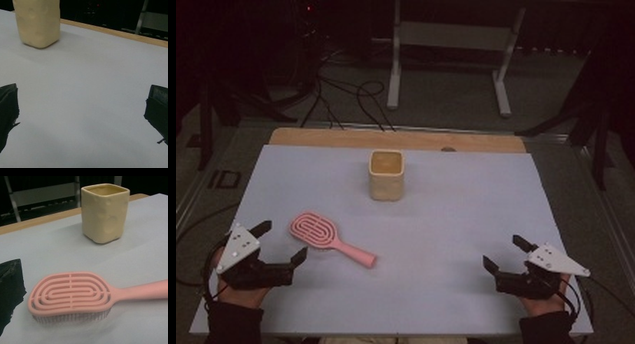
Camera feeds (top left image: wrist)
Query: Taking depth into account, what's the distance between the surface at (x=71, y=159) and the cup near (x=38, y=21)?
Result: roughly 0.268 metres
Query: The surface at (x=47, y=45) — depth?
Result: roughly 0.353 metres
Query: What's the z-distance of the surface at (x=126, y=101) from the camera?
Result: roughly 0.241 metres
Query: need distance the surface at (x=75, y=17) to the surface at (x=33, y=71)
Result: roughly 1.435 metres
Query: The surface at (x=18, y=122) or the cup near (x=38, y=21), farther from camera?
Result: the cup near (x=38, y=21)
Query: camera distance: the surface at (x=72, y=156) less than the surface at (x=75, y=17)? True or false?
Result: true
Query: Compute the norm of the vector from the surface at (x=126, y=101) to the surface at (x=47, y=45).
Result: roughly 0.221 metres
